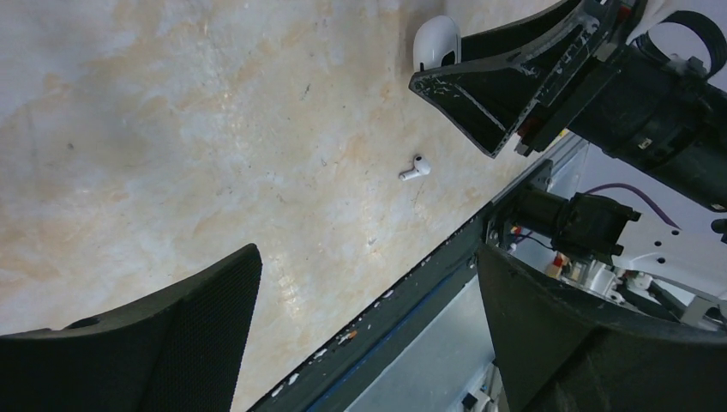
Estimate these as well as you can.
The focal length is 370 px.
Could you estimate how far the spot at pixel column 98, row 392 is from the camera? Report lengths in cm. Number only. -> 6.0
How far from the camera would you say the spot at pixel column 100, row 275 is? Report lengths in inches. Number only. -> 7.1
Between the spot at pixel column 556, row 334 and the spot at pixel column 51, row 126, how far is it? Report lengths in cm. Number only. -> 19.1
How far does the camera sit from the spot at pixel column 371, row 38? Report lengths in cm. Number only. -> 24.5
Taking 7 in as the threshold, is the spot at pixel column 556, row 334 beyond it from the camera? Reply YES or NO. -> NO
